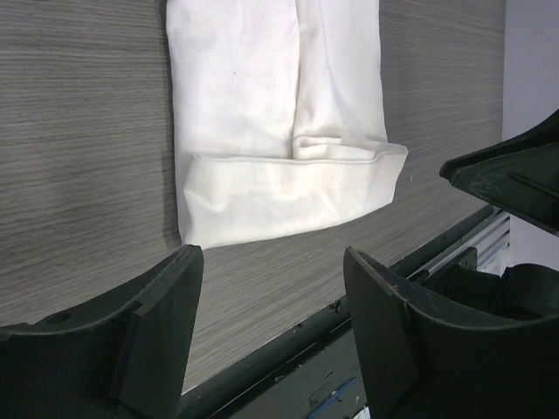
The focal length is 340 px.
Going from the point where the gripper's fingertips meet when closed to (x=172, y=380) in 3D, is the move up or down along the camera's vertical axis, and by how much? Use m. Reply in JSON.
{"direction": "down", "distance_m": 0.034}

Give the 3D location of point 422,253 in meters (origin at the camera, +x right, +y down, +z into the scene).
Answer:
(0.202, 0.060, 0.486)

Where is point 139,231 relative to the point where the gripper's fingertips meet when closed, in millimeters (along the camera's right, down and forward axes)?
(-83, -6, 60)

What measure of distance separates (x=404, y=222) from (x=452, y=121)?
185 mm

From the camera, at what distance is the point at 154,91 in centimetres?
20.8

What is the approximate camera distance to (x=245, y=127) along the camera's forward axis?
24.4 cm

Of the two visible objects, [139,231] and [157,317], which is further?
[139,231]

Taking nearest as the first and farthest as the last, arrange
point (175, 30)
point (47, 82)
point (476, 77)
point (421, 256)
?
point (47, 82) → point (175, 30) → point (421, 256) → point (476, 77)

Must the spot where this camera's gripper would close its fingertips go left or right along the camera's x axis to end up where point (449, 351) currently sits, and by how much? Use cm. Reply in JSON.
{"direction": "right", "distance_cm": 3.3}

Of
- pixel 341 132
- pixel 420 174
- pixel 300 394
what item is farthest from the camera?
pixel 420 174

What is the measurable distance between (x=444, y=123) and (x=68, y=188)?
464 mm

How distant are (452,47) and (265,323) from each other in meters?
0.450

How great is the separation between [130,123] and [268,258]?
0.475ft

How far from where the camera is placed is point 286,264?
0.296 meters

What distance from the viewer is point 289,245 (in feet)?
0.971

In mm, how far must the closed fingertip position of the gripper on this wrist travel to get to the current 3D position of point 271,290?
145

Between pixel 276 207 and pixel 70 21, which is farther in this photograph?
pixel 276 207

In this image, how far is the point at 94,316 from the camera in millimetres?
74

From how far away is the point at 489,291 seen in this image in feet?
1.524

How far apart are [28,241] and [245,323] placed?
159 mm

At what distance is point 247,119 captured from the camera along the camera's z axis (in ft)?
0.802

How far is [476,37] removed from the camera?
0.528 m

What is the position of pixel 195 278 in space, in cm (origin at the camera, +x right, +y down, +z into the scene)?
(-3.4, 2.6, 13.5)

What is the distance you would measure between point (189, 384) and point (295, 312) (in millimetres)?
108

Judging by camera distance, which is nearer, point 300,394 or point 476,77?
point 300,394

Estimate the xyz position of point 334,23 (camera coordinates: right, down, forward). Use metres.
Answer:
(0.045, -0.160, 0.288)

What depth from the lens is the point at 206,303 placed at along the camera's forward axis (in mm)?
246
